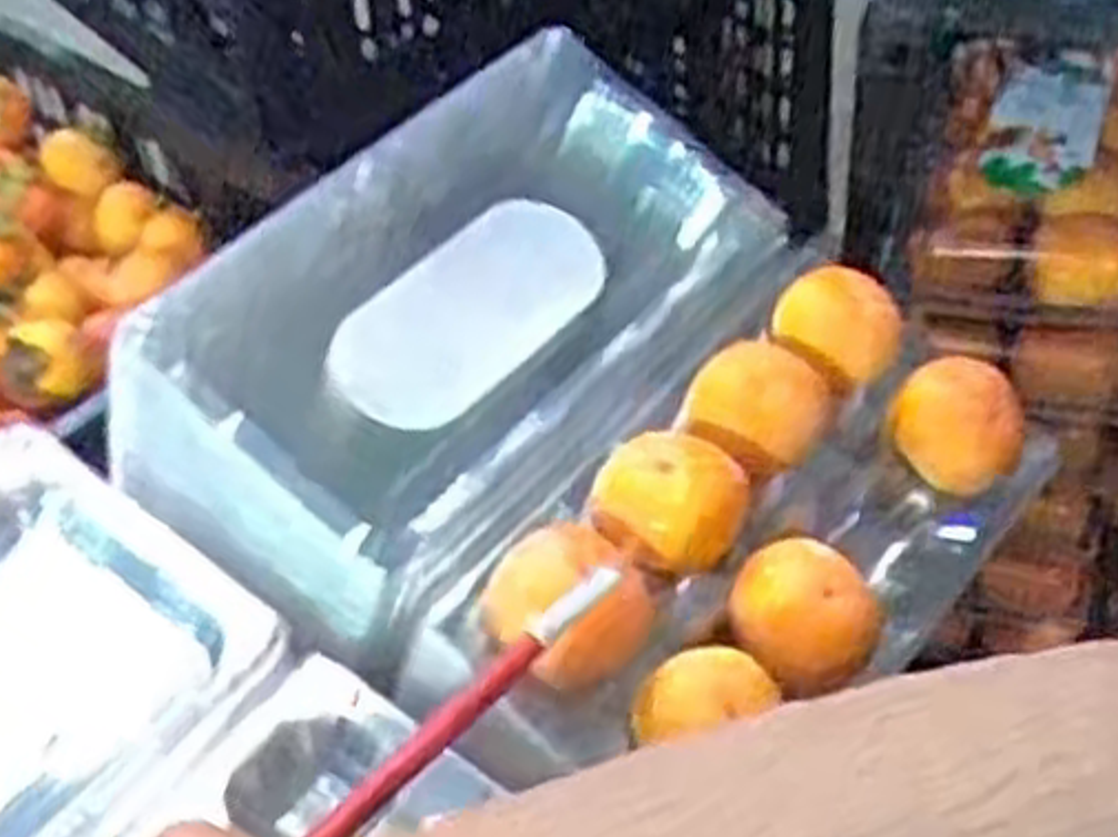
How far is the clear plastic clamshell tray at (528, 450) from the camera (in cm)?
59.2
